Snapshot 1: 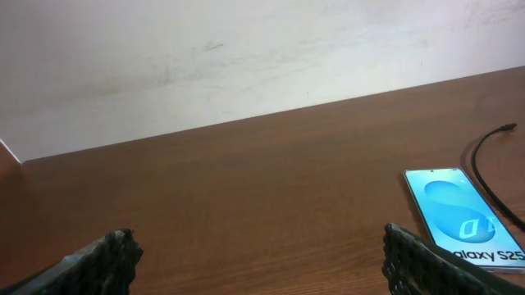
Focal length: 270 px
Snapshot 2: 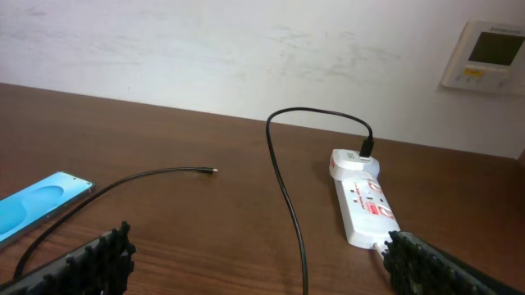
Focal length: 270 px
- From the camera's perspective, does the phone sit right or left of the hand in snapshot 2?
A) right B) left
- B
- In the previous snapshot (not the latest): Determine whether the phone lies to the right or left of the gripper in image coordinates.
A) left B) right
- B
